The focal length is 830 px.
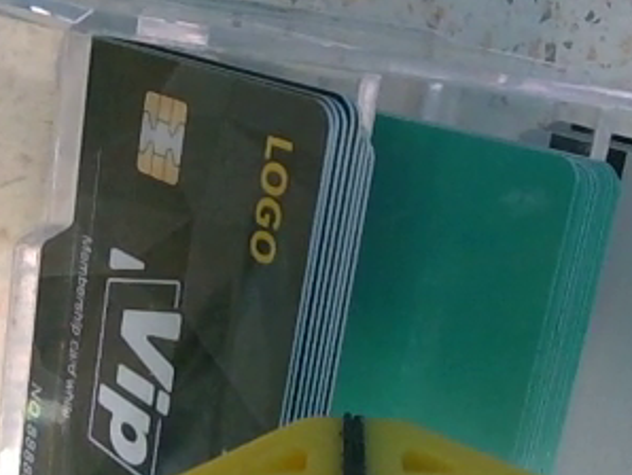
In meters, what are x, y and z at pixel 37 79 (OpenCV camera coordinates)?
(-0.043, -0.025, 0.129)

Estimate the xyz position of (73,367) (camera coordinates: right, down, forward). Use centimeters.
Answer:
(-3.4, 1.8, 12.1)

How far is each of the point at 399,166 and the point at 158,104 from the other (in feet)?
0.113

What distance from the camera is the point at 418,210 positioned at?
115mm

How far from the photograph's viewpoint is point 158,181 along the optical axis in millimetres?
105

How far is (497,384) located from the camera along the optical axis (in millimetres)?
110

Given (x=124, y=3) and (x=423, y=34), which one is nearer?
(x=124, y=3)

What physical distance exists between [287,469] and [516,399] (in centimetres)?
4.0

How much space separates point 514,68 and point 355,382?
0.082 m

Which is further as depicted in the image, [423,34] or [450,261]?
[423,34]

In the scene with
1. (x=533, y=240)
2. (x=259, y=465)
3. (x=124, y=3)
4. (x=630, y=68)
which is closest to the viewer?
(x=259, y=465)

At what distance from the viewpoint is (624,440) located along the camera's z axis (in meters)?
0.123

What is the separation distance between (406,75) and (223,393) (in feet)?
0.260

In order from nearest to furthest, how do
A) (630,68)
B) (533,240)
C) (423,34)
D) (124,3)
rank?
(533,240), (124,3), (423,34), (630,68)

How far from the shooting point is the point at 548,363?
109 mm

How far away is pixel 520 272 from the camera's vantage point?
0.357 ft

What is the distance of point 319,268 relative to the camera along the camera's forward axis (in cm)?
9.0

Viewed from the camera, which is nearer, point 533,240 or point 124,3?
point 533,240

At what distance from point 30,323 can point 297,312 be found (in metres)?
0.064

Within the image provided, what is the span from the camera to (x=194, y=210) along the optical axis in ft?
0.333

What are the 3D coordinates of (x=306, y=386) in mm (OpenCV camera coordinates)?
(-1, 16, 94)

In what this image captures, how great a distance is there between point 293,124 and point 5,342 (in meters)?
0.076

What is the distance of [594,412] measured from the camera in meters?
0.125
